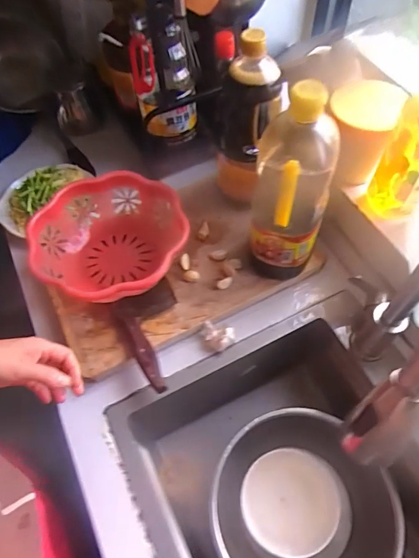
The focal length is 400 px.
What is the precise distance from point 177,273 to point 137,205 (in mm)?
155

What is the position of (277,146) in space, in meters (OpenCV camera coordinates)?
(0.103, -0.202, 0.606)

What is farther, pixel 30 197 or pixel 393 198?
pixel 30 197

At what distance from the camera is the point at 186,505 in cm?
62.0

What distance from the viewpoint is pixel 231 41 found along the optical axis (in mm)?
706

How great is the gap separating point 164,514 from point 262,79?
622 mm

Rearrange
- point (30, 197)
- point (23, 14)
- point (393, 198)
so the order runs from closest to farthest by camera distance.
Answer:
point (393, 198)
point (30, 197)
point (23, 14)

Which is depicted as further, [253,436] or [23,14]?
[23,14]

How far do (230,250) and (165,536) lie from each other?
1.461 ft

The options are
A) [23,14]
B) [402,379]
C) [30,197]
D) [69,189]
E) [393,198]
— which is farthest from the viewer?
[23,14]

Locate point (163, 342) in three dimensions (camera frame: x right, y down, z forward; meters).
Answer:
(-0.073, 0.101, 0.634)

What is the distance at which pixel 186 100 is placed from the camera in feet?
2.429

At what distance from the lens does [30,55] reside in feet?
3.263

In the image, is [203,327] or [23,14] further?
[23,14]

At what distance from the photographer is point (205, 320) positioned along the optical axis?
643 mm

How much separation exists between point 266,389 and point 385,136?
1.614 ft

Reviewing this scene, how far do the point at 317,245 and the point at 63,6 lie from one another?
78.8cm

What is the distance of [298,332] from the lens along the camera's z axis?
2.182ft

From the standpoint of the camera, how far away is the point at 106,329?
0.645 meters

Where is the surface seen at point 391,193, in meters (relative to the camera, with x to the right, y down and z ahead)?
(0.267, -0.125, 0.585)

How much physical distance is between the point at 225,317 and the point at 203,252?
0.130 m

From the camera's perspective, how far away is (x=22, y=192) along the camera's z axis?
77.2 centimetres

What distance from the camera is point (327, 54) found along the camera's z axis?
2.274ft
